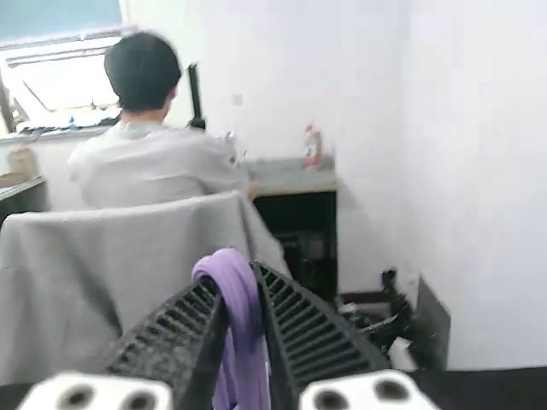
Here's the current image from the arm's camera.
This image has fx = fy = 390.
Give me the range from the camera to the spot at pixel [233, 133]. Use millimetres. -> I'd estimate 2041 millimetres.
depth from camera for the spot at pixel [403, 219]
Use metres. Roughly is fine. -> Somewhere near 1.63 metres.
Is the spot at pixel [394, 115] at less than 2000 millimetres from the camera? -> Yes.
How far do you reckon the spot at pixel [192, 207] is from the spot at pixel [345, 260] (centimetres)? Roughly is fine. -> About 134 centimetres.
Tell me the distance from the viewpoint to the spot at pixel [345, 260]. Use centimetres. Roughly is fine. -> Somewhere near 190 centimetres.
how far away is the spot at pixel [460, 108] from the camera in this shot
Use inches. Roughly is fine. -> The spot at pixel [460, 108] sits about 43 inches away.
